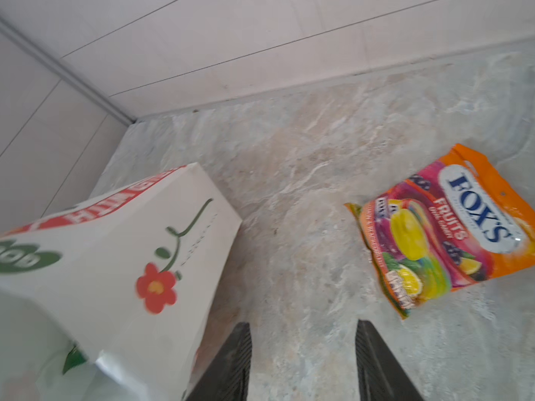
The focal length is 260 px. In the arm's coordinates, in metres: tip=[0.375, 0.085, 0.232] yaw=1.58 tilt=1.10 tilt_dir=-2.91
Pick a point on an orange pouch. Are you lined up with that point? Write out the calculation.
Orange pouch: at (450, 230)
Going straight down, the gripper lands at: (384, 358)
Gap right in the picture ≈ 0.090 m
Gap up in the picture ≈ 0.102 m
Picture right, in the arm's axes = (cos(yaw), sin(yaw)) = (cos(1.58), sin(1.58)) = (-0.009, 1.000)
Picture up, in the arm's axes = (-sin(yaw), cos(yaw)) = (-1.000, -0.009)
Move = gap right * picture right + gap up * picture up = 0.090 * (-0.009, 1.000) + 0.102 * (-1.000, -0.009) = (-0.103, 0.089) m
Goal = tip + move = (0.375, 0.085) + (-0.103, 0.089) = (0.272, 0.174) m
Length of the move = sqrt((-0.103)^2 + 0.089^2) = 0.136 m
Lined up (within 0.02 m)? 0.136 >= 0.02, so no
